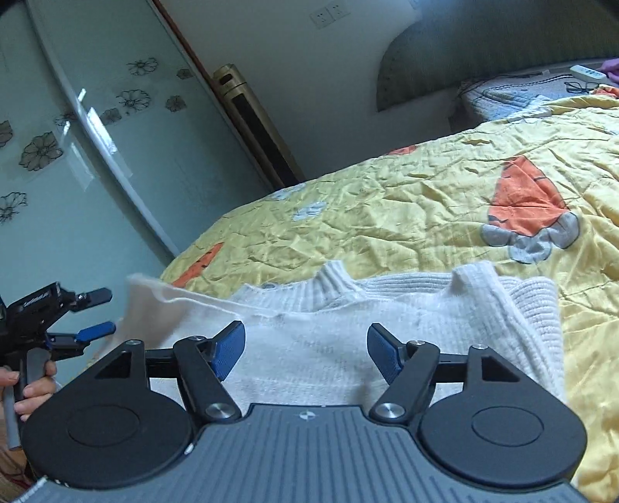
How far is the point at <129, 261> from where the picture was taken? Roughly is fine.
90 centimetres
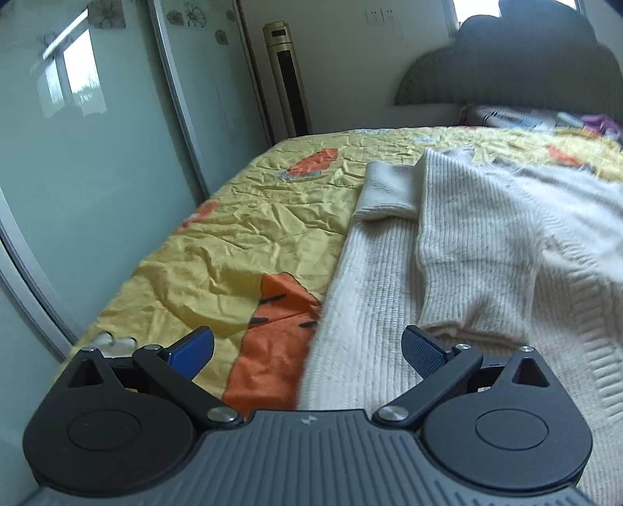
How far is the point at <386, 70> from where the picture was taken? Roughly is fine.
126 centimetres
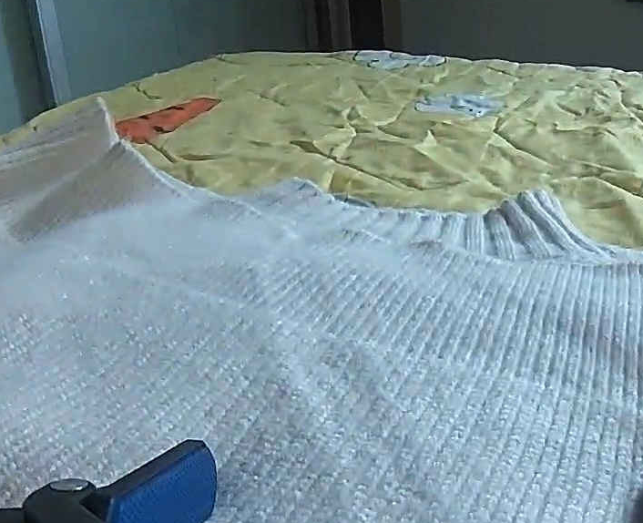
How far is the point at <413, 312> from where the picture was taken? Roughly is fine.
19 centimetres
